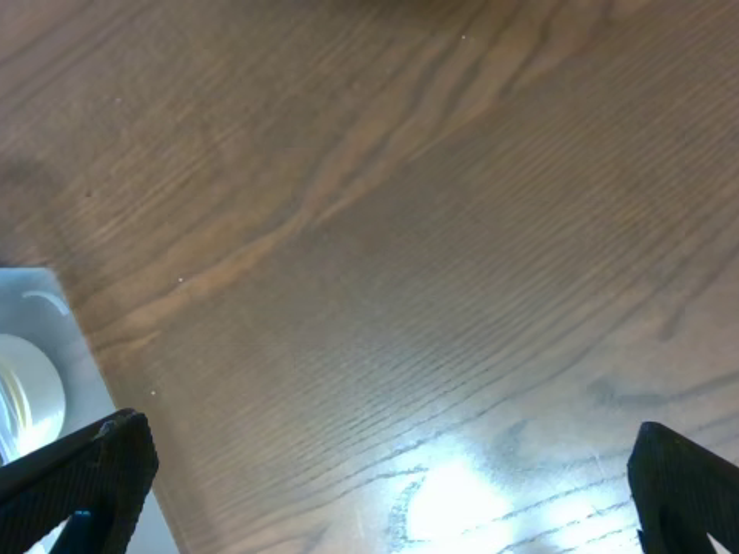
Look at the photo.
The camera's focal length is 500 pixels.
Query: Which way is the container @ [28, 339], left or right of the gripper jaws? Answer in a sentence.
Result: Horizontally, the container @ [28, 339] is offset from the gripper to the left.
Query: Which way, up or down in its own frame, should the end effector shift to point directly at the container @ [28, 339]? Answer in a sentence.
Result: To aim directly at the container @ [28, 339], the end effector must shift, in its own frame, down.
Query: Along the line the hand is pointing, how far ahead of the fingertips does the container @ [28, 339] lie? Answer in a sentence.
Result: Only counting the approach direction, the container @ [28, 339] is forward of the fingertip plane by 0.221 m.
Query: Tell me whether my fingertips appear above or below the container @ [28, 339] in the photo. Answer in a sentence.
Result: The fingertips appear below the container @ [28, 339] in the photo.
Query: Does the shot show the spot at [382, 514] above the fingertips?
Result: No.
